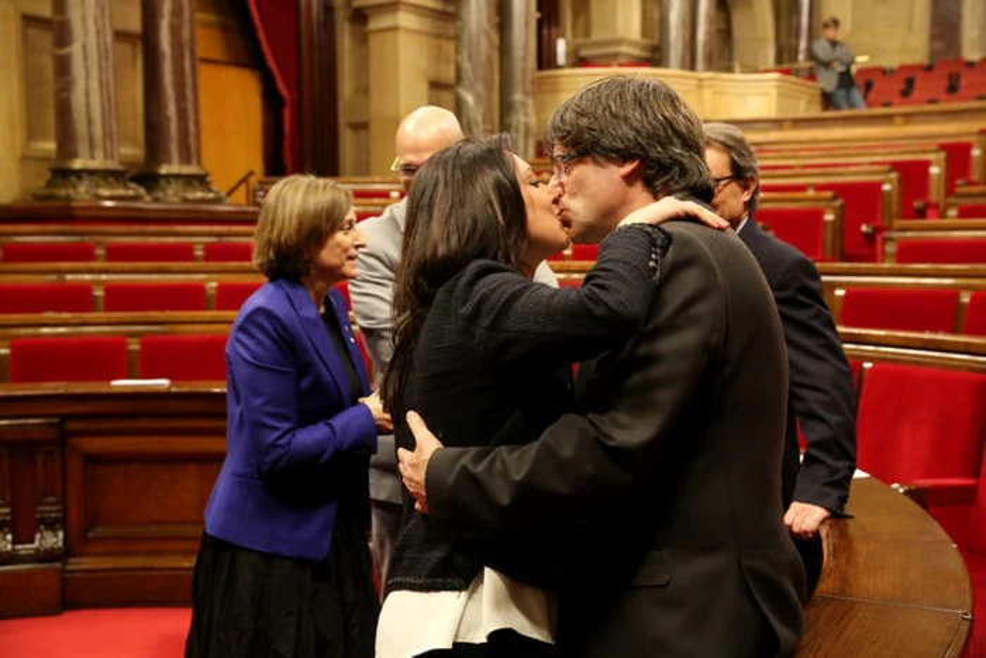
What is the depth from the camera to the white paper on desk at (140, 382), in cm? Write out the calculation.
Opposite edges: (109, 382), (171, 382)
Actual size across the line of sight ≈ 17.3 cm
Size in pixels = 171 - 109 = 62 px
Focal length ≈ 1080 px
Depth = focal length · actual size / size in pixels = 1080 · 17.3 / 62 = 301.4 cm
